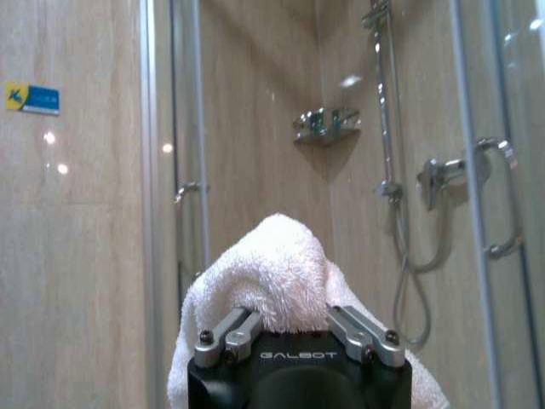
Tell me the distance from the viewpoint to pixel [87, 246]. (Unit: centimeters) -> About 84 centimetres from the camera.
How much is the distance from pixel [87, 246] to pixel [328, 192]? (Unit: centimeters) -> About 99 centimetres, straight-line.
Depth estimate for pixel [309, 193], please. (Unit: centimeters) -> Somewhere near 130 centimetres.
